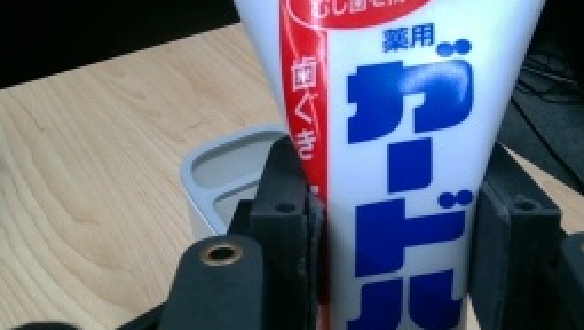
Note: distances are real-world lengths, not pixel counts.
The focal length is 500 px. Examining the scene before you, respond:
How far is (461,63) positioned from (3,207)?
0.418m

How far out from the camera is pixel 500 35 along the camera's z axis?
0.070 meters

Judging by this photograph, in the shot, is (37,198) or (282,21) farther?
(37,198)

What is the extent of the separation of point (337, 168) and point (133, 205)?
1.172 ft

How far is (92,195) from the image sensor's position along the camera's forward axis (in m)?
0.415

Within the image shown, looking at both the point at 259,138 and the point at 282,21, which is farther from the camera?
the point at 259,138

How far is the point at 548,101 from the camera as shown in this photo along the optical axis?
1.692 meters

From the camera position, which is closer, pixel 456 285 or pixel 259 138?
pixel 456 285

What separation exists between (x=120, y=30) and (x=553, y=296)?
1.222 metres

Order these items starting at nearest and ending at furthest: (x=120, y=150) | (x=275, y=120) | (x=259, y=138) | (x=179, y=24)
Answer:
(x=259, y=138)
(x=120, y=150)
(x=275, y=120)
(x=179, y=24)

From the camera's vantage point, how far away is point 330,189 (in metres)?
0.079

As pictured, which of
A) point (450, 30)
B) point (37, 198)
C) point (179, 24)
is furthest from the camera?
point (179, 24)

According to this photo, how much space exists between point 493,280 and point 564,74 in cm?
202.4

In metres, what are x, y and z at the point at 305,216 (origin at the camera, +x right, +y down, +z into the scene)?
(0.002, 0.008, 0.075)

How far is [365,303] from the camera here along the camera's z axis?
0.086 m

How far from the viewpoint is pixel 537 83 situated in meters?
1.781

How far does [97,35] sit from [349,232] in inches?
46.99

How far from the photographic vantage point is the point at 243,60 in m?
0.574

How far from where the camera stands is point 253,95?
1.717 feet

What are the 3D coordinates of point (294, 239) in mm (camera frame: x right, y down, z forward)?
(1, 11, 74)

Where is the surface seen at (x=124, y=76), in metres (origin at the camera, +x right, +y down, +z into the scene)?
(-0.176, -0.095, 0.543)

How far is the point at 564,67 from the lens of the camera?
183.7 cm

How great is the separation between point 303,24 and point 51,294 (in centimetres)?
33.8
